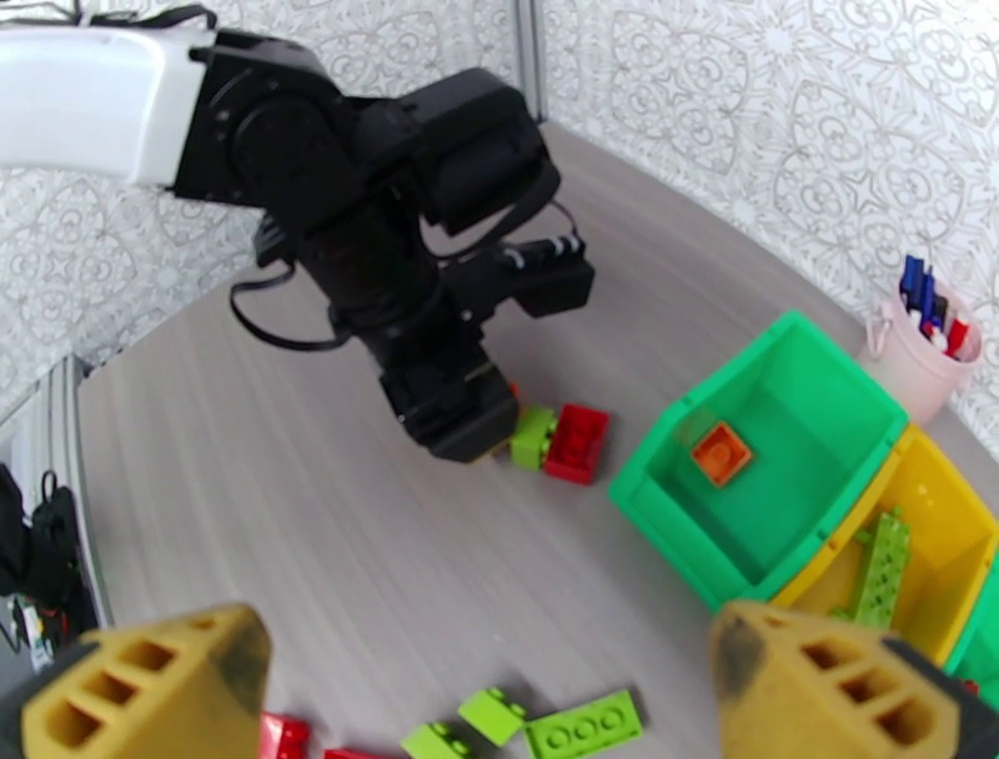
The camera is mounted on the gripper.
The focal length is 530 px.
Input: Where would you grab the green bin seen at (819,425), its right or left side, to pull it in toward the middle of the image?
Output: left
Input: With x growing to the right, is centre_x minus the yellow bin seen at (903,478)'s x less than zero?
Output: yes
